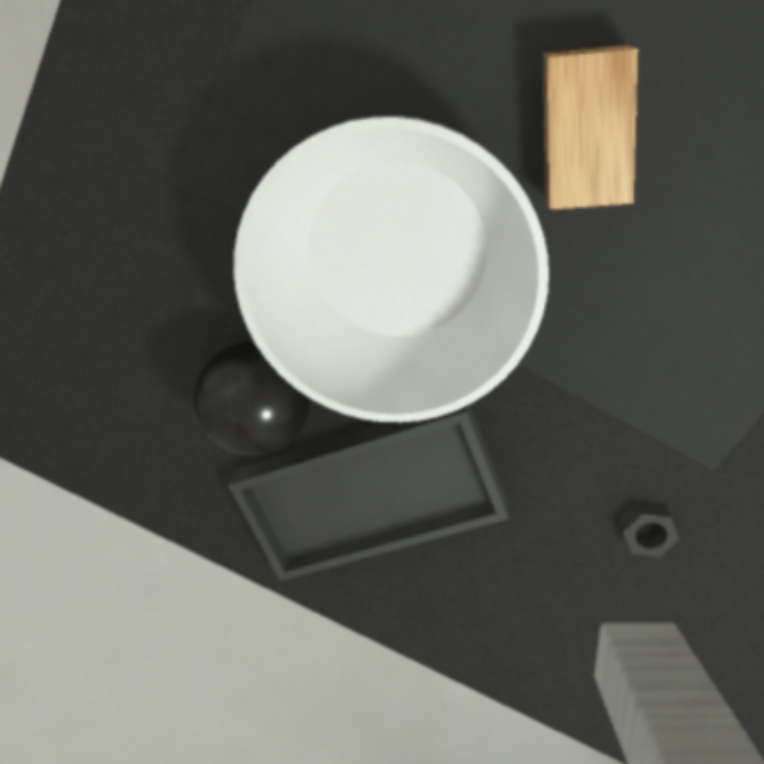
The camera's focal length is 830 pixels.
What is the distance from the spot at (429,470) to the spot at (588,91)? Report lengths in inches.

8.1 in.

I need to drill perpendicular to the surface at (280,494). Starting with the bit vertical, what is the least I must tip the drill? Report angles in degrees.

0 degrees.

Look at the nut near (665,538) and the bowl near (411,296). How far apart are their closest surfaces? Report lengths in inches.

5.0 in.

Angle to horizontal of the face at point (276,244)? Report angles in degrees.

58 degrees.

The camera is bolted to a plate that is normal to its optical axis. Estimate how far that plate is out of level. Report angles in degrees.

25 degrees.

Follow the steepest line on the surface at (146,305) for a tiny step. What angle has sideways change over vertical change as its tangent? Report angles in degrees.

90 degrees.

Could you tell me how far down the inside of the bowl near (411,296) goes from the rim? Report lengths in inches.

1.8 in.

